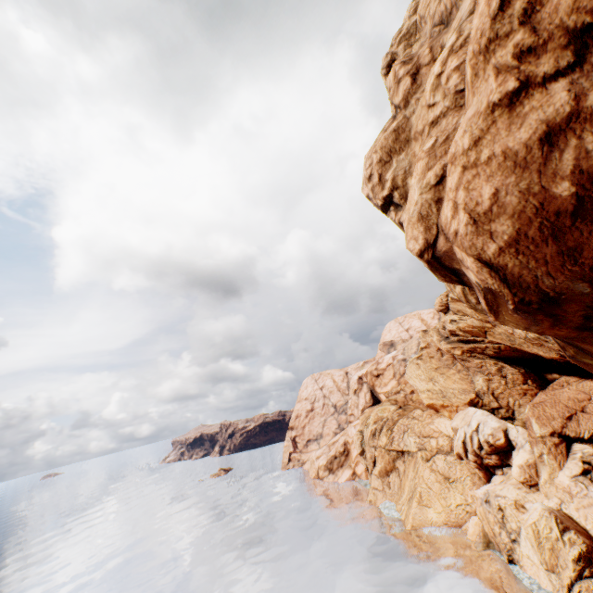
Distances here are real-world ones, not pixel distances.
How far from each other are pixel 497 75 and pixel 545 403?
41.7 m

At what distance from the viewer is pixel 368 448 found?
2474 inches

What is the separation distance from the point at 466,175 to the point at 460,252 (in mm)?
1474

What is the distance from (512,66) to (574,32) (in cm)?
76

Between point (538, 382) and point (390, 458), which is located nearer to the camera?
point (538, 382)

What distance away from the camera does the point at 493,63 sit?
16.2 feet

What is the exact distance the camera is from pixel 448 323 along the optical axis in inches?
1833

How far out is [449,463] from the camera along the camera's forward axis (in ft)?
158

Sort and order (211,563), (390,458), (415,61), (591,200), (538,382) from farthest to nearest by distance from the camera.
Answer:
(390,458) → (211,563) → (538,382) → (415,61) → (591,200)

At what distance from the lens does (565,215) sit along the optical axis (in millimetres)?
4547

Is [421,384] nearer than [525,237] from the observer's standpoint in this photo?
No

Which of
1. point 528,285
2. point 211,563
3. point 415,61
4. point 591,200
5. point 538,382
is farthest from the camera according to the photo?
point 211,563

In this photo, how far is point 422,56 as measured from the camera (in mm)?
8953

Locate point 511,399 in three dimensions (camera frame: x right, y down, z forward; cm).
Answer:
(3113, 1493, 4284)

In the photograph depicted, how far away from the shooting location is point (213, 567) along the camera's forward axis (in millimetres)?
45656

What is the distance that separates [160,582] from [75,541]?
47087 millimetres

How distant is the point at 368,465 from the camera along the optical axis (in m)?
63.0

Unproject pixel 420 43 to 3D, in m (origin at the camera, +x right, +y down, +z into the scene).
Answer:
(4.87, -9.98, 11.67)

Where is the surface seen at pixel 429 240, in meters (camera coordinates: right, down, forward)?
(3.18, -1.34, 7.08)

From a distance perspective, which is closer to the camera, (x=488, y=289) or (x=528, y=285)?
(x=528, y=285)

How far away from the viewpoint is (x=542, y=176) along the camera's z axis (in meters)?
4.65

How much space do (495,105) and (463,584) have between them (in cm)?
4420

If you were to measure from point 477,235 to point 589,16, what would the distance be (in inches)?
122
